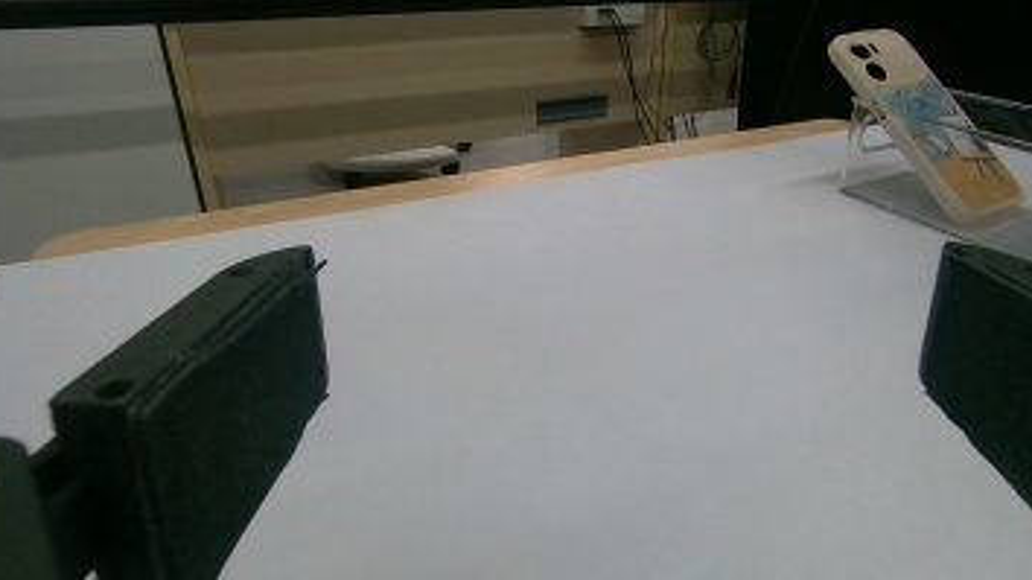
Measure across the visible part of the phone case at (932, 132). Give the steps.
Physical span: about 16.4 cm
Opposite edges: (857, 33), (992, 212)
Span in the image = sqrt((992 - 857)^2 + (212 - 33)^2) = 224 px
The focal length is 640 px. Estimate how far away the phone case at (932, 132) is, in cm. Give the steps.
Depth = focal length * physical span / span in the image = 640 * 16.4 / 224 = 46.9 cm
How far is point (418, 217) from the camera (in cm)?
44.1
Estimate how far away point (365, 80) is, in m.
1.433
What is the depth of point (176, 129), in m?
1.277
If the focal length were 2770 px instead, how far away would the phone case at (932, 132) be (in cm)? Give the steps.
Depth = focal length * physical span / span in the image = 2770 * 16.4 / 224 = 202.8 cm
